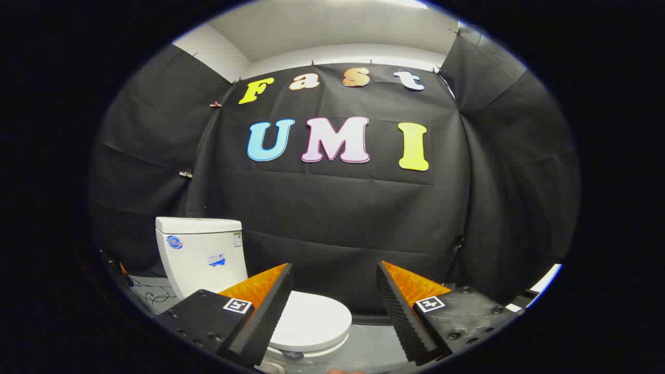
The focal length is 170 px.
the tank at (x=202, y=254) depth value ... 39.9 centimetres
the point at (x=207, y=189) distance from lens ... 102.2 centimetres
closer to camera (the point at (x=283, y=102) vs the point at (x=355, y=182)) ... The point at (x=355, y=182)
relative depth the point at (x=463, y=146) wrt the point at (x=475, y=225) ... 9.9 centimetres
